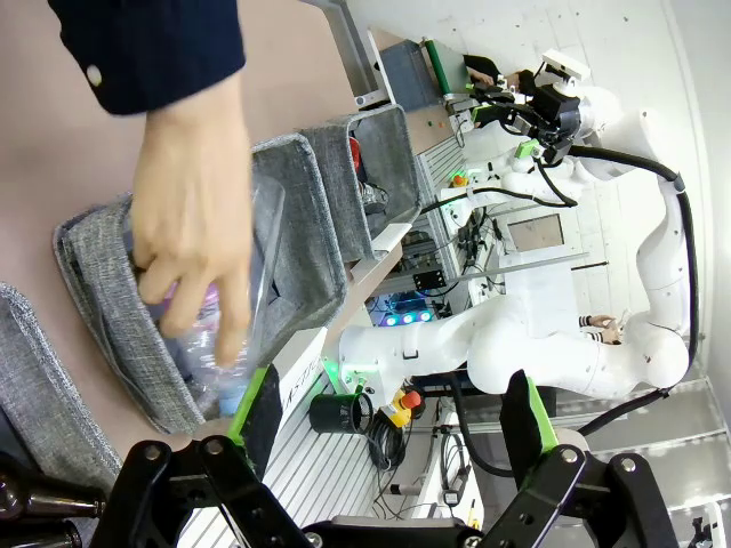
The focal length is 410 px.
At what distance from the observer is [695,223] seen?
109.49 inches

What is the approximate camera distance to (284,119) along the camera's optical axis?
0.616m

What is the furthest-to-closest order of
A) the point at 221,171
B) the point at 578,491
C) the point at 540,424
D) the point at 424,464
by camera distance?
the point at 424,464, the point at 221,171, the point at 540,424, the point at 578,491

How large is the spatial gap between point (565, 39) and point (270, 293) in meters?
3.252

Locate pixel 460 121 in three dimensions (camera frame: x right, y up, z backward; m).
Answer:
(0.618, 1.027, -2.505)

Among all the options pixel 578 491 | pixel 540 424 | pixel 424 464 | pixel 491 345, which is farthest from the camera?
pixel 424 464

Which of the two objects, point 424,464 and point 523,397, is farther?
point 424,464

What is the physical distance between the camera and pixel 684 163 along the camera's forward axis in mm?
2609

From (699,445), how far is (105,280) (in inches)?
144.41

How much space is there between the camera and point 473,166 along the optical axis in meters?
2.441

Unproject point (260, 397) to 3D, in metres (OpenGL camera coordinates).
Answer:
(-0.035, -0.039, -0.132)

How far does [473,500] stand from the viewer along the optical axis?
1.284 m

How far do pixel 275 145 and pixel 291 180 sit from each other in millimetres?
77

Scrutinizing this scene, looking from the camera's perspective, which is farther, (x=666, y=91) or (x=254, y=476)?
(x=666, y=91)

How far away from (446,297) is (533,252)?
0.566m

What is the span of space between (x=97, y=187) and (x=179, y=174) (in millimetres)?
184

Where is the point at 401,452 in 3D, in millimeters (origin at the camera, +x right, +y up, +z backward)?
(97, -464, -1047)

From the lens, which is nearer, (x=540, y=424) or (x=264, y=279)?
(x=540, y=424)

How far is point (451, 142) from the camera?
2370 mm

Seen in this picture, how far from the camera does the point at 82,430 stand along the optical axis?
21.3 cm

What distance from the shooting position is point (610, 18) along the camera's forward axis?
7.700 feet

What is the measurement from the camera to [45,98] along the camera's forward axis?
274mm

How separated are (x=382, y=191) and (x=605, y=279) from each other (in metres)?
3.323
